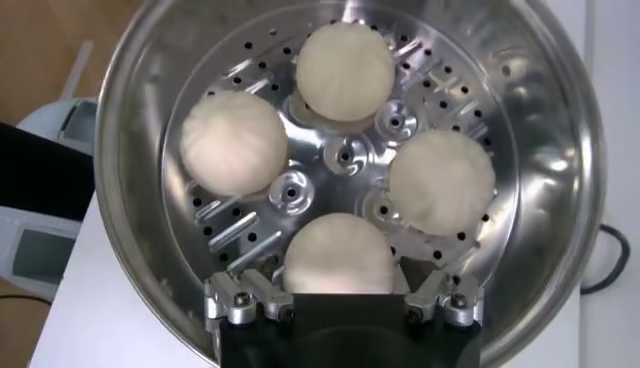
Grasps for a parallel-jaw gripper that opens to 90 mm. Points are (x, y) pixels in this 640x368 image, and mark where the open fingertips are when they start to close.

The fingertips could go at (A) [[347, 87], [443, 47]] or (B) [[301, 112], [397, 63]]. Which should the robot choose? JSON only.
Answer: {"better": "B", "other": "finger_hits_object"}

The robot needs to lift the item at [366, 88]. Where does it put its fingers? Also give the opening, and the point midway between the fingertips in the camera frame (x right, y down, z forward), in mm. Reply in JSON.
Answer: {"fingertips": [[288, 68], [399, 88]], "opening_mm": 90, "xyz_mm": [16, -87, 264]}

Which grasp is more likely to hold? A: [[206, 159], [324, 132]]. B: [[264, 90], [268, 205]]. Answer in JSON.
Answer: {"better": "B", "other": "finger_hits_object"}

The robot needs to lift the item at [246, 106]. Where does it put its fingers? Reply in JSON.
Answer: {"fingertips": [[245, 208], [262, 95]]}

